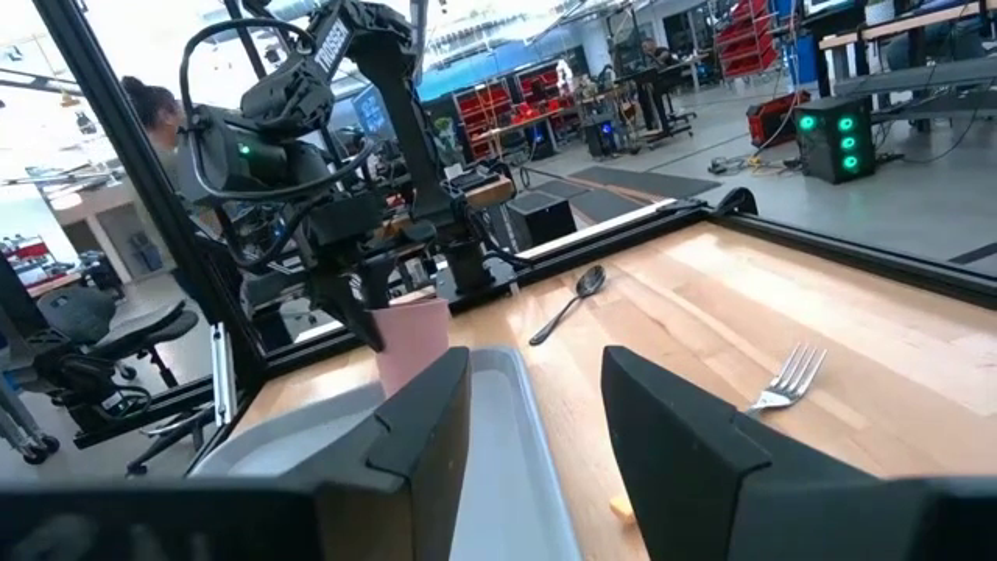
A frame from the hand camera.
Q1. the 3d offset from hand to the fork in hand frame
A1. 199 mm right, 151 mm down, 214 mm forward

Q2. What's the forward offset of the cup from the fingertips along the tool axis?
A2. 311 mm

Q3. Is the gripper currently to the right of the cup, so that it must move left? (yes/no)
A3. yes

